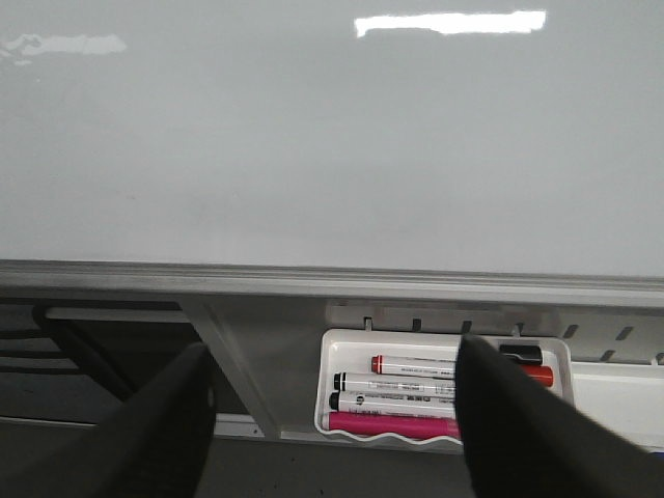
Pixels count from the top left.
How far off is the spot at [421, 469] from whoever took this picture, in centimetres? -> Depth: 99.9 cm.
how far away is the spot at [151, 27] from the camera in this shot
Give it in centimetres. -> It's roughly 26.6 cm from the lens.
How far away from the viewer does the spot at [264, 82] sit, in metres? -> That's 0.268 m.
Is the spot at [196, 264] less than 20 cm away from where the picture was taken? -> no
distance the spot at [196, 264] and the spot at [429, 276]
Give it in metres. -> Best guess: 0.142 m.
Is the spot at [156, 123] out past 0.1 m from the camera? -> yes
